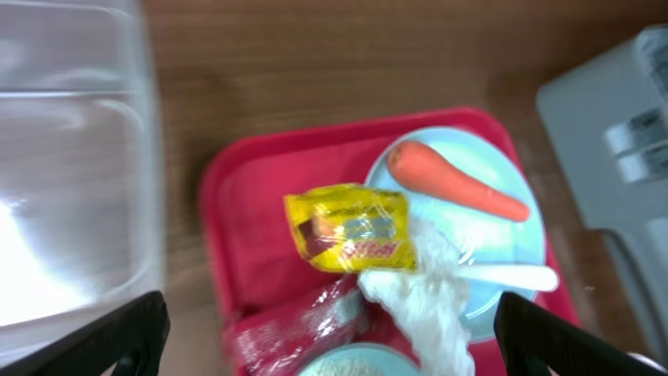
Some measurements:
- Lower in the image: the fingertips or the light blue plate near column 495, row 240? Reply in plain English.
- In the image, the fingertips appear lower than the light blue plate near column 495, row 240.
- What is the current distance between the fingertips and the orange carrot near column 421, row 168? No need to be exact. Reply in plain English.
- Around 8 in, I'd say.
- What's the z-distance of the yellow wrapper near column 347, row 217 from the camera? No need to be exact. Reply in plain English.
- Close to 8 in.
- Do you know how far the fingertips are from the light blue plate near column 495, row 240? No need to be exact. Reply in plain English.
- About 11 in.
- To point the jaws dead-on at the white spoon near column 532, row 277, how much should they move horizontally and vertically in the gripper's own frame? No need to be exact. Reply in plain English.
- The sideways and vertical offset from the gripper's axis to the white spoon near column 532, row 277 is 7 in to the right and 5 in down.
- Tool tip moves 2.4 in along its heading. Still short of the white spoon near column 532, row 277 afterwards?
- Yes.
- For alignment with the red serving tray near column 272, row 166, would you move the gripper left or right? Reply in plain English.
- That's left.
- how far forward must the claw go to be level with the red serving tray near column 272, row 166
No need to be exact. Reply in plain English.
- 7 in along the approach axis.
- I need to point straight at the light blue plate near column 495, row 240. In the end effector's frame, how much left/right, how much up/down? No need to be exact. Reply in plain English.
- Move the gripper 6 in to the right and 4 in down.
